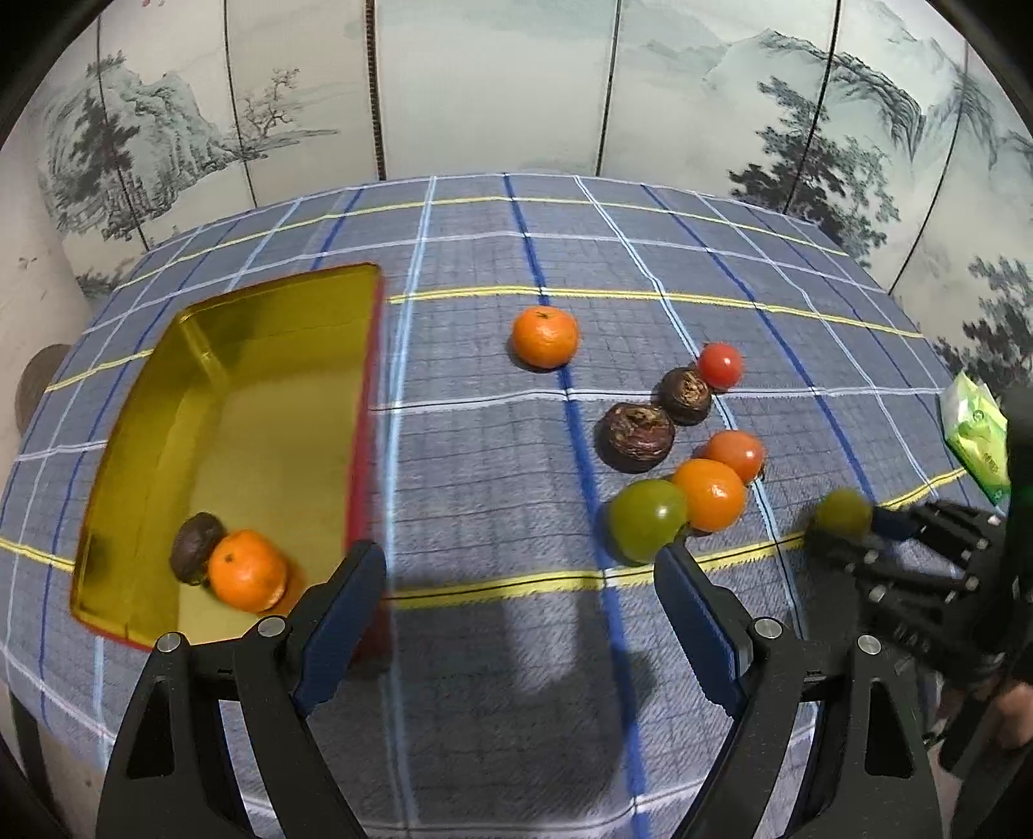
Prompt: How long would a straight line from the red tomato seen at <720, 365> to the orange tomato seen at <709, 494> be? (Unit: meters) Format: JSON
Response: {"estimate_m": 0.103}

Prompt: How long would a straight line from the red-orange tomato seen at <736, 454> to the mandarin seen at <544, 336> be? (Unit: meters) Format: JSON
Response: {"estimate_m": 0.126}

Prompt: How long would a straight line from the dark brown fruit seen at <194, 546> to the green tomato seen at <646, 520> be? (Unit: meters) Format: JSON
Response: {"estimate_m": 0.205}

Prompt: How much jaw opening does the mandarin seen at <544, 336> require? (Unit: meters) Format: JSON
Response: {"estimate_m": 0.041}

Prompt: Tell me how far into the scene the red tomato seen at <720, 365> sits, measured from the camera. (Unit: meters) Format: JSON
Response: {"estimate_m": 0.228}

Prompt: Is the mandarin seen at <544, 336> nearer to the camera than the green tomato seen at <646, 520>, or the other way round? Format: JSON
Response: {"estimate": "green tomato"}

